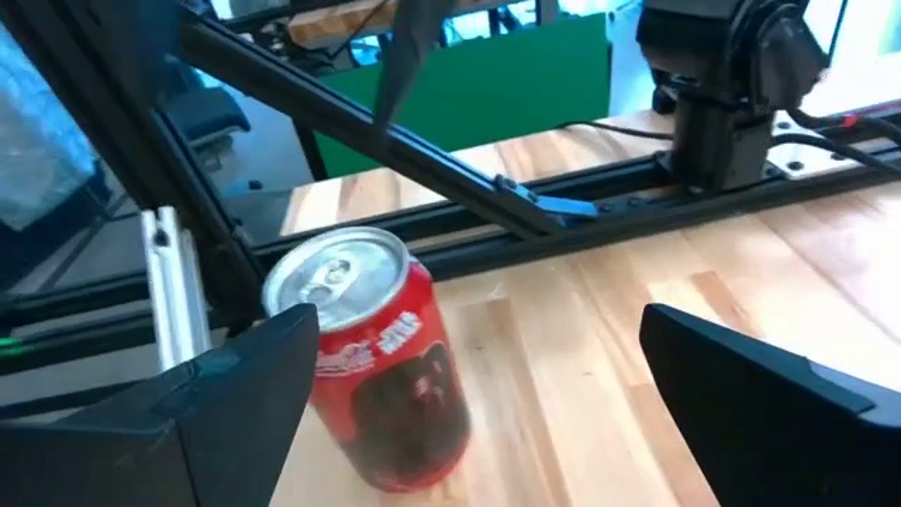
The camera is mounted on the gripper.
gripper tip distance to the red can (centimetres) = 7.9
